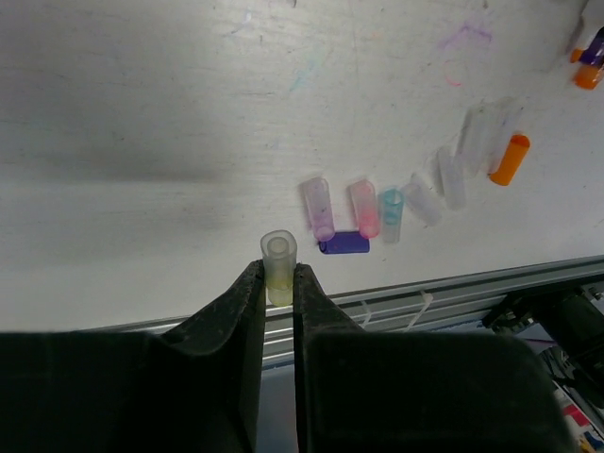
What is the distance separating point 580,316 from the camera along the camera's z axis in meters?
0.434

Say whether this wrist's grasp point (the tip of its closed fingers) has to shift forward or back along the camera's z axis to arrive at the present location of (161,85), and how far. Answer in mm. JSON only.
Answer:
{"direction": "back", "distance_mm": 19}

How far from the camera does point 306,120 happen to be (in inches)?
6.31

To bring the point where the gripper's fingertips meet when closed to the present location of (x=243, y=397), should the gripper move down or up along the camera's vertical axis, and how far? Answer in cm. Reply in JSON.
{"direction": "down", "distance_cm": 2.3}

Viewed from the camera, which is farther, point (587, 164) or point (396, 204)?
point (587, 164)

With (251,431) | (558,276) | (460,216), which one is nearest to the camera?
(251,431)

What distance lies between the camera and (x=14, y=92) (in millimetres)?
117

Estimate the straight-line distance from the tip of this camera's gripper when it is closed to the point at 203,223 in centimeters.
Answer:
5.8

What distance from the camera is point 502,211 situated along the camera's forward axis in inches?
10.75

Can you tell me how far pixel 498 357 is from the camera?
0.033m

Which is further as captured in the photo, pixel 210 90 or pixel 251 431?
pixel 210 90

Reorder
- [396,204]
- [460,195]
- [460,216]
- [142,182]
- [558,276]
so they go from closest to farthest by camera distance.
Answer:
[142,182] → [396,204] → [460,195] → [460,216] → [558,276]

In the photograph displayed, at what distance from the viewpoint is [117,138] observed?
13.9 centimetres

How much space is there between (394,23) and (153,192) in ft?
0.396

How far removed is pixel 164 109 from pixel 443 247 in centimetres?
22.6

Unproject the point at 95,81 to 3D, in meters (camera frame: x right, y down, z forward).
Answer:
(-0.066, -0.050, 0.122)

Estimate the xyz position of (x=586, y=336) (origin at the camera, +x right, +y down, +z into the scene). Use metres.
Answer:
(0.336, 0.122, 0.422)

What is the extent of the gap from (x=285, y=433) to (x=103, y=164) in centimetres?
53.9

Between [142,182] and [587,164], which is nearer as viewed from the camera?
[142,182]

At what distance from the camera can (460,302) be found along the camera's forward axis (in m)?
0.396

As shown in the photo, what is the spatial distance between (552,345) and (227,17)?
0.564 meters

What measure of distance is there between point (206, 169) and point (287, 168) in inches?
1.50

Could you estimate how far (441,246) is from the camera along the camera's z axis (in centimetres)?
28.2

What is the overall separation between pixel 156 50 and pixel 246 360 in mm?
102

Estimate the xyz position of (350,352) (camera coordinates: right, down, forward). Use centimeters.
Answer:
(0.5, 1.1, 3.3)

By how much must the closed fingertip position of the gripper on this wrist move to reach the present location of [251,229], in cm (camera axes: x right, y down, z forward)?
(-1.8, -1.7, 5.1)

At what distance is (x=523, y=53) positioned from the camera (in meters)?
0.171
